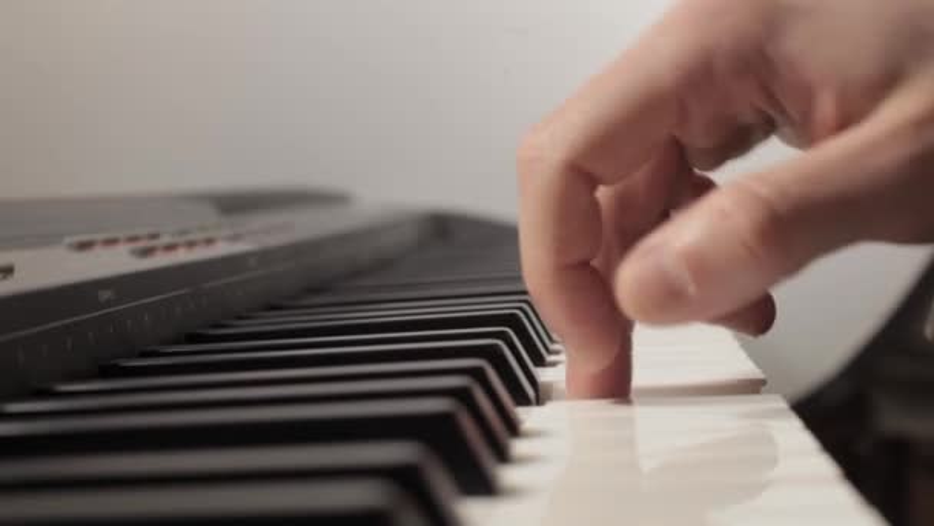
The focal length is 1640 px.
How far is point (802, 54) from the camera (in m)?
0.30
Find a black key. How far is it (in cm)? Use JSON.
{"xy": [308, 377], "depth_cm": 29.4}
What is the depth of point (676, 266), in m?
0.24
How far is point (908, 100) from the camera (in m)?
0.28
